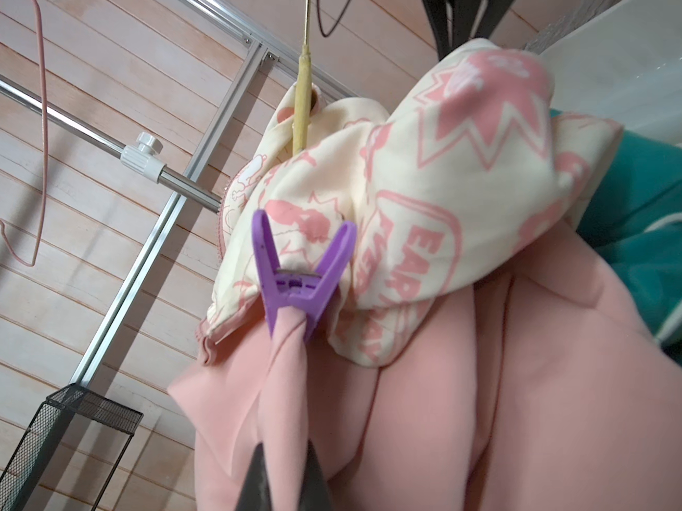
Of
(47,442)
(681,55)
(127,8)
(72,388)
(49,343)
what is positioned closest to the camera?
(681,55)

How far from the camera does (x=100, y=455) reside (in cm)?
56.6

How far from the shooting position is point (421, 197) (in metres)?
0.11

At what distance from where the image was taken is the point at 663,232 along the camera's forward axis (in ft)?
0.51

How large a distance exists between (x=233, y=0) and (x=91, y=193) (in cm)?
47.4

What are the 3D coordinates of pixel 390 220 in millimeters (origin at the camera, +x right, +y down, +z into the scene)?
(15, -11, 117)

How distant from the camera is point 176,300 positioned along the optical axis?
25.56 inches

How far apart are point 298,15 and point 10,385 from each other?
842mm

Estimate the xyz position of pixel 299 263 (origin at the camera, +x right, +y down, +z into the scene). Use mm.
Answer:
(-15, 3, 120)

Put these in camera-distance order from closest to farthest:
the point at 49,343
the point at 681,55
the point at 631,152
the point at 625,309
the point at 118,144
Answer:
the point at 625,309 < the point at 631,152 < the point at 681,55 < the point at 118,144 < the point at 49,343

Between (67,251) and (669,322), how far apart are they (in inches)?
30.40

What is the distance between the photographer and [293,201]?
137 mm

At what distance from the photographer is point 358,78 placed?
0.78 metres

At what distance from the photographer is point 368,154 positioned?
0.12 meters

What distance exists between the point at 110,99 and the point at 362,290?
0.77 metres

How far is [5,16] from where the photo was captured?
0.58 metres

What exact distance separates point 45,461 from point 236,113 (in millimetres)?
689

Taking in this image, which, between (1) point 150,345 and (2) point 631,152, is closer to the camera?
(2) point 631,152

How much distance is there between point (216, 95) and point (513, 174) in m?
0.77

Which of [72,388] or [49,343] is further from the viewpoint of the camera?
[49,343]

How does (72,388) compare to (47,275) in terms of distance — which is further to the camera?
(47,275)

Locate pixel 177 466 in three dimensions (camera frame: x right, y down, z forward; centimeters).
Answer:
(-30.9, 37.2, 61.4)

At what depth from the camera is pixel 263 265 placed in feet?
0.35
